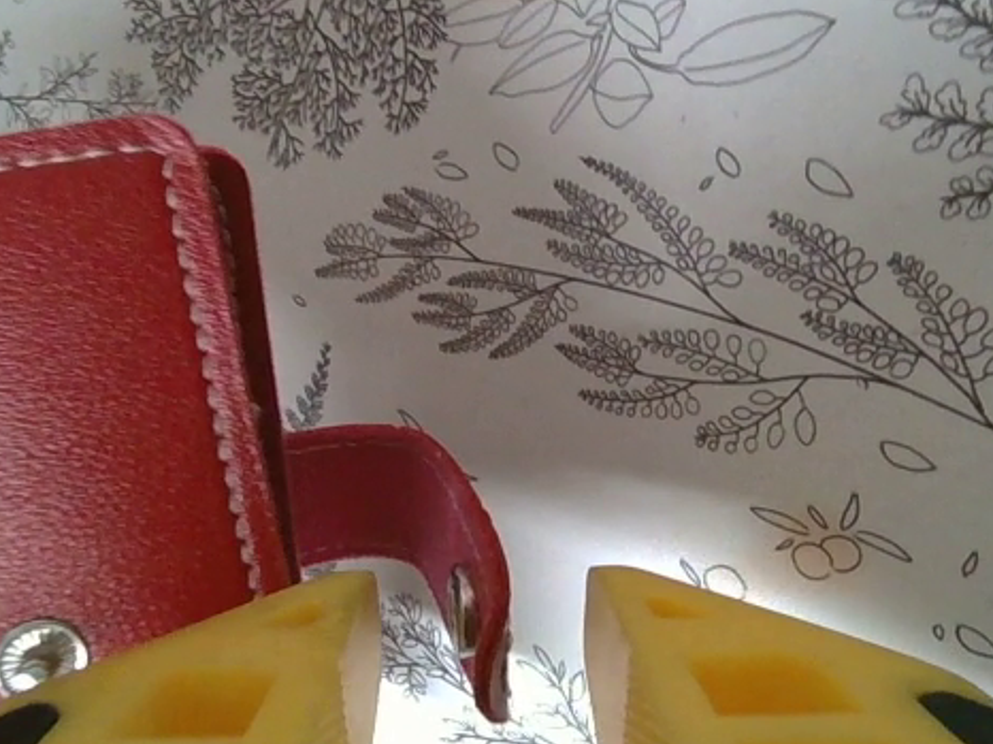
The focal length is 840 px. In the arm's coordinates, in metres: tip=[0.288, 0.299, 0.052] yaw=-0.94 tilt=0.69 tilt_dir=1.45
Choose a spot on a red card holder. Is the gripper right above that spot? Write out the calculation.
Red card holder: at (33, 429)
Spot straight below the gripper: (609, 525)
Offset right in the image ≈ -0.031 m
Offset up in the image ≈ 0.022 m
Image right, in the arm's axes = (cos(yaw), sin(yaw)) = (cos(-0.94), sin(-0.94)) = (0.590, -0.808)
Image up, in the arm's axes = (-sin(yaw), cos(yaw)) = (0.808, 0.590)
Move = offset right × image right + offset up × image up = -0.031 × (0.590, -0.808) + 0.022 × (0.808, 0.590) = (-0.001, 0.038) m
Target = tip + move = (0.288, 0.299) + (-0.001, 0.038) = (0.287, 0.337) m
Distance to move = √((-0.001)² + 0.038²) = 0.038 m
Lined up (within 0.02 m)? 0.038 ≥ 0.02, so no
